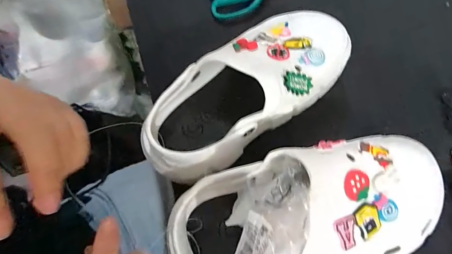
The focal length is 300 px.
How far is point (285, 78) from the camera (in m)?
0.28
